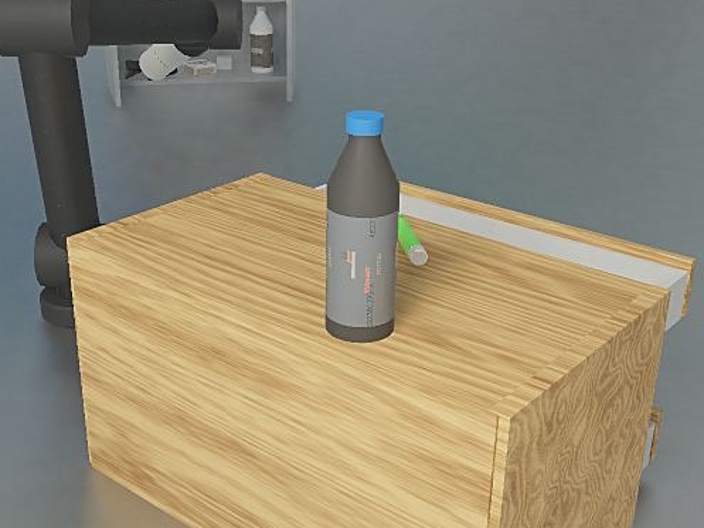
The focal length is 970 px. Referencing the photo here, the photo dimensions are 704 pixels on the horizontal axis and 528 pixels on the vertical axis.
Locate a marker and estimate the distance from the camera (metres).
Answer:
(411, 244), 0.980 metres

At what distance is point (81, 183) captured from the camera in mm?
1365

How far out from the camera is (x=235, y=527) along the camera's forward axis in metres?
0.976

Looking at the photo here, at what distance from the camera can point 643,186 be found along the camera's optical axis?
210.4cm

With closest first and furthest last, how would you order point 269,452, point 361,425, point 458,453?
point 458,453, point 361,425, point 269,452

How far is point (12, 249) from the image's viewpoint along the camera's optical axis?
5.629 feet

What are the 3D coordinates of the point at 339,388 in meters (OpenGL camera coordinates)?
(-0.011, -0.105, -0.818)

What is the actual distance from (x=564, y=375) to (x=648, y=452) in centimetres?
39.7

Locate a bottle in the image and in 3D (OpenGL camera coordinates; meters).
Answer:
(361,235), at (0.008, 0.023, -0.781)

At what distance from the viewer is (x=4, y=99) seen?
8.886 feet

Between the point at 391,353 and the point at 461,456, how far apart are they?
104 mm

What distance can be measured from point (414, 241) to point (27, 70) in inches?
23.87

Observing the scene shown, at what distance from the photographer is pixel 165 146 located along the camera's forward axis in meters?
2.316

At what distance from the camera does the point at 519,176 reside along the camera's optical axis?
7.061ft

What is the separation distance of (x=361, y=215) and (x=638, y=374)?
32.9cm

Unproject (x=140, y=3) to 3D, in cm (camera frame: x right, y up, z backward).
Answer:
(-31.0, 38.3, -142.2)

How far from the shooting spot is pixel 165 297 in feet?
3.069

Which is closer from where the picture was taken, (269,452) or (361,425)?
(361,425)

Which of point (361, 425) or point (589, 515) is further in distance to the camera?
point (589, 515)
